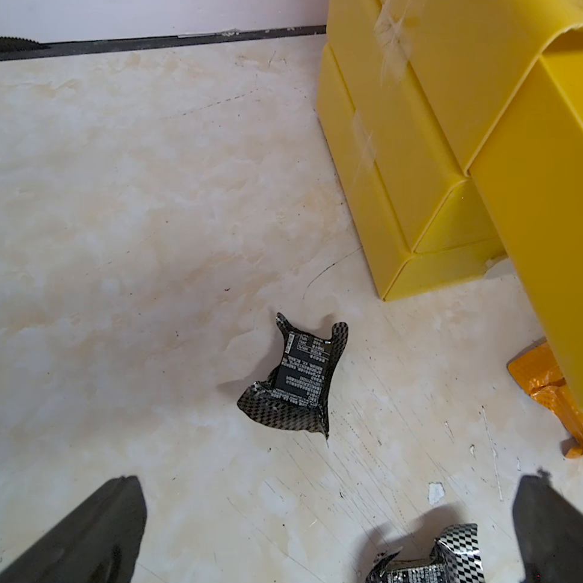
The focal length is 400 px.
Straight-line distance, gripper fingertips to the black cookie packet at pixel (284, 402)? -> Something like 177 millimeters.
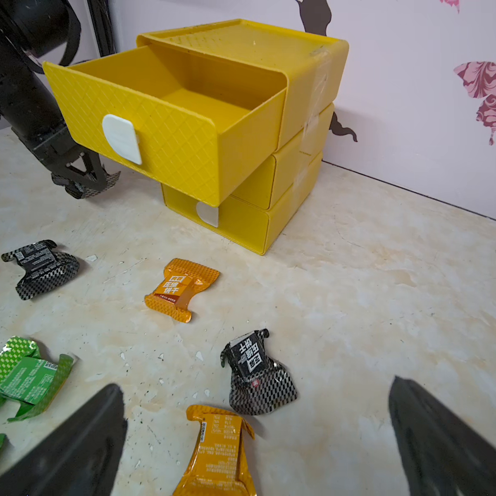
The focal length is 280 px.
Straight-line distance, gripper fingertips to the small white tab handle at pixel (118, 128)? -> Something like 213 millimeters.
